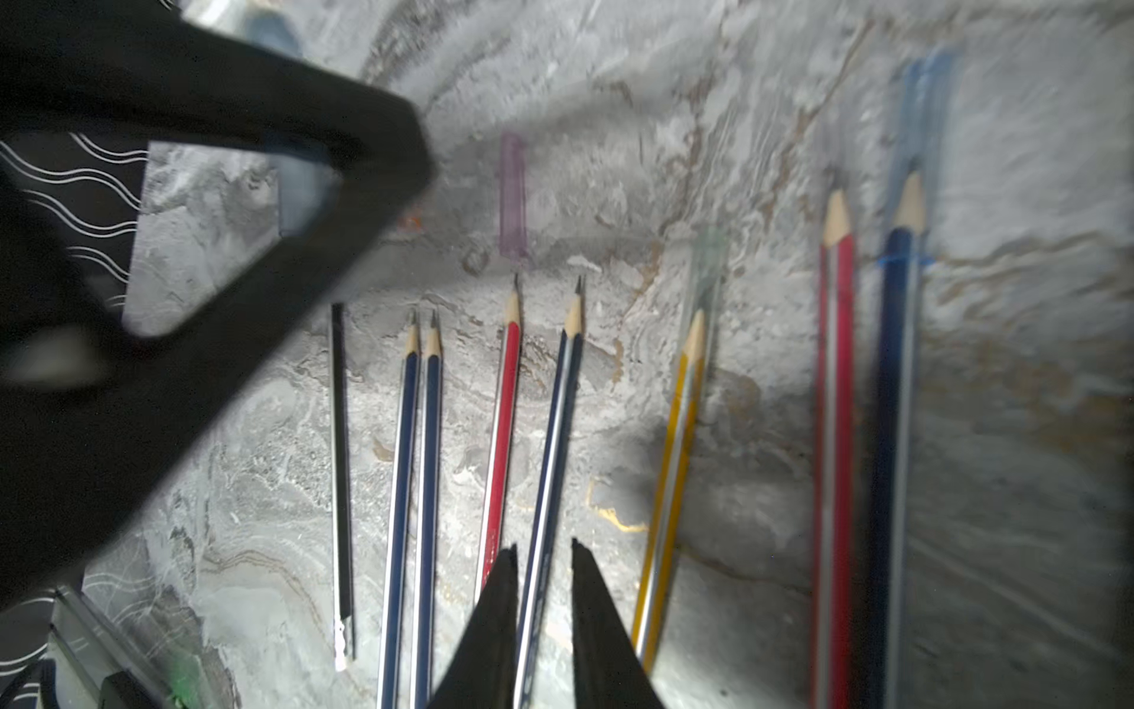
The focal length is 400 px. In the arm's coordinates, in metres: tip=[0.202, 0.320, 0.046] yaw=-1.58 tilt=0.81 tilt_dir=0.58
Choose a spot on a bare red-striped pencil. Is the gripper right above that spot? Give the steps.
Bare red-striped pencil: pixel (510, 343)
Going straight down, the gripper lands at: (610, 537)
Error right in the image ≈ -0.037 m
Error up in the image ≈ 0.062 m
Image right, in the arm's axes = (cos(yaw), sin(yaw)) = (cos(-1.58), sin(-1.58)) = (-0.009, -1.000)
Image up, in the arm's axes = (-sin(yaw), cos(yaw)) = (1.000, -0.009)
Move = error right * image right + error up * image up = -0.037 * (-0.009, -1.000) + 0.062 * (1.000, -0.009) = (0.062, 0.036) m
Target = tip + move = (0.202, 0.320) + (0.062, 0.036) = (0.264, 0.356) m
Length of the move = sqrt(0.062^2 + 0.036^2) = 0.072 m
Lined up (within 0.02 m)? 0.072 >= 0.02, so no
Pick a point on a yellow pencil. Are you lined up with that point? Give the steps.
Yellow pencil: pixel (691, 367)
Going straight down, the gripper lands at: (610, 537)
Error right in the image ≈ 0.029 m
Error up in the image ≈ 0.048 m
Image right, in the arm's axes = (cos(yaw), sin(yaw)) = (cos(-1.58), sin(-1.58)) = (-0.009, -1.000)
Image up, in the arm's axes = (-sin(yaw), cos(yaw)) = (1.000, -0.009)
Move = error right * image right + error up * image up = 0.029 * (-0.009, -1.000) + 0.048 * (1.000, -0.009) = (0.048, -0.029) m
Target = tip + move = (0.202, 0.320) + (0.048, -0.029) = (0.250, 0.291) m
Length of the move = sqrt(0.048^2 + (-0.029)^2) = 0.056 m
Lined up (within 0.02 m)? 0.056 >= 0.02, so no
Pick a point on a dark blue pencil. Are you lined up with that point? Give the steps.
Dark blue pencil: pixel (403, 449)
Going straight down, the gripper lands at: (610, 537)
Error right in the image ≈ -0.092 m
Error up in the image ≈ 0.023 m
Image right, in the arm's axes = (cos(yaw), sin(yaw)) = (cos(-1.58), sin(-1.58)) = (-0.009, -1.000)
Image up, in the arm's axes = (-sin(yaw), cos(yaw)) = (1.000, -0.009)
Move = error right * image right + error up * image up = -0.092 * (-0.009, -1.000) + 0.023 * (1.000, -0.009) = (0.024, 0.092) m
Target = tip + move = (0.202, 0.320) + (0.024, 0.092) = (0.226, 0.412) m
Length of the move = sqrt(0.024^2 + 0.092^2) = 0.095 m
Lined up (within 0.02 m)? 0.095 >= 0.02, so no
